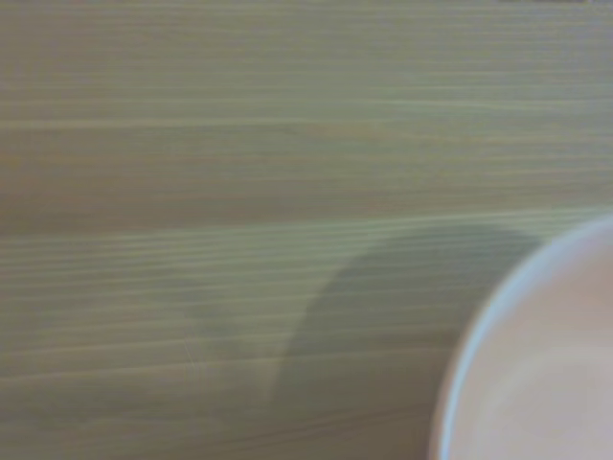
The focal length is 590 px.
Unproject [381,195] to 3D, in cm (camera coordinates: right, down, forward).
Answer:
(2.7, -1.3, 20.5)

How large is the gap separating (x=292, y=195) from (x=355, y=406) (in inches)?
2.84

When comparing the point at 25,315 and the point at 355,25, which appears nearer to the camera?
the point at 25,315

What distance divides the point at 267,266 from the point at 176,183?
4.1 centimetres

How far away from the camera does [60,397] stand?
0.570ft

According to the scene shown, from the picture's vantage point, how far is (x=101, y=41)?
0.208 meters

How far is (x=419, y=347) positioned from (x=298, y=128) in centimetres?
8.5

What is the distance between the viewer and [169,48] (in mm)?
210

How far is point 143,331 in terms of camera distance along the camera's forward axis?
7.15 inches

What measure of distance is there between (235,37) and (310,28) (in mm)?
28

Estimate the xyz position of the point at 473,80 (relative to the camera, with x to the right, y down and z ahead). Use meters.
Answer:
(0.063, -0.057, 0.222)

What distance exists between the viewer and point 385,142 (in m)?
0.211

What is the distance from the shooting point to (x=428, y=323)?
7.63 inches

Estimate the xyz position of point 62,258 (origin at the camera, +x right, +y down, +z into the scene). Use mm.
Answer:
(-75, 8, 185)

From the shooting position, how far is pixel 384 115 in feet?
0.701

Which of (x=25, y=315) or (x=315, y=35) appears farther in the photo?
(x=315, y=35)

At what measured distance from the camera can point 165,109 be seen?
0.667 ft

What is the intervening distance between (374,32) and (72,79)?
0.110m

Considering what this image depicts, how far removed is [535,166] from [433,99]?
4.4 cm

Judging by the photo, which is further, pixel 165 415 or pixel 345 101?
pixel 345 101

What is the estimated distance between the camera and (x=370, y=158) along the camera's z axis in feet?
0.683
